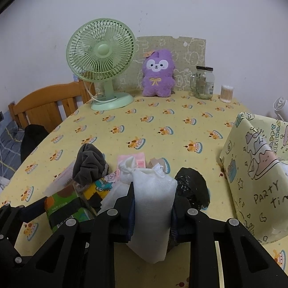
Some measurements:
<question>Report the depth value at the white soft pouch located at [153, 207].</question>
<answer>approx. 83 mm</answer>
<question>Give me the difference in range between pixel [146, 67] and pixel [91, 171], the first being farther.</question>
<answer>approx. 342 mm</answer>
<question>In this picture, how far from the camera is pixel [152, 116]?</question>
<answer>approx. 381 mm</answer>
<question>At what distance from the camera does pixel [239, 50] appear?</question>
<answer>approx. 420 mm</answer>
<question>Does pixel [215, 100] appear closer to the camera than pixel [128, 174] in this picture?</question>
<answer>no</answer>
